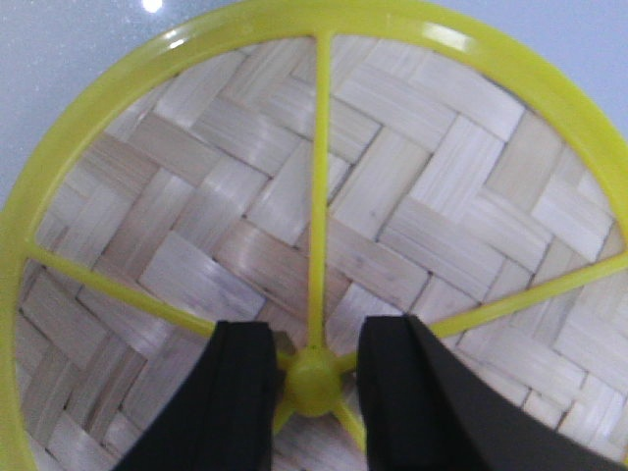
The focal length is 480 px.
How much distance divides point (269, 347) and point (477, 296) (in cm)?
6.3

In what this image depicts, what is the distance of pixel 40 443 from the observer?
14.9 cm

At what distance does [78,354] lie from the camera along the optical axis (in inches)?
5.64

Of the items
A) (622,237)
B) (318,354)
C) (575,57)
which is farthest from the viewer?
(575,57)

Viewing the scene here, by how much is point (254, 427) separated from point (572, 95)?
0.129 metres

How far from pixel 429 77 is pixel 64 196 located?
11.6cm

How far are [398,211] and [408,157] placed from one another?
16 mm

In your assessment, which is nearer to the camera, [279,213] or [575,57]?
[279,213]

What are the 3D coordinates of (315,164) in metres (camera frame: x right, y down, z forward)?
(0.001, -0.017, 0.136)

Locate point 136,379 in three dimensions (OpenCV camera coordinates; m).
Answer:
(-0.049, 0.044, 0.137)

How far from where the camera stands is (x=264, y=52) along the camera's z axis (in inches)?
5.72

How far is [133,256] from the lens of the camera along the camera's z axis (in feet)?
0.458

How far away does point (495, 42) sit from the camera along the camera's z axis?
14.4cm

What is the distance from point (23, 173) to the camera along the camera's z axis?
6.03 inches

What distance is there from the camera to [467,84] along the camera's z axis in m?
0.142

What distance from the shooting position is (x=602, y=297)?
13.9 centimetres

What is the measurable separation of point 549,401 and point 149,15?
0.178m

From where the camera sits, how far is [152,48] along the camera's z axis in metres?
0.150

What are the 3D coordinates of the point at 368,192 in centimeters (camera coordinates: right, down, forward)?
(1.6, -0.9, 13.4)

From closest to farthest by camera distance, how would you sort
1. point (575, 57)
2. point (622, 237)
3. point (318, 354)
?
1. point (318, 354)
2. point (622, 237)
3. point (575, 57)

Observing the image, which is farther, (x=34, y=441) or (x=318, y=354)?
(x=34, y=441)

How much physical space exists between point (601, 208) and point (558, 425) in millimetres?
63

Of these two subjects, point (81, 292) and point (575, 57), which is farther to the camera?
point (575, 57)
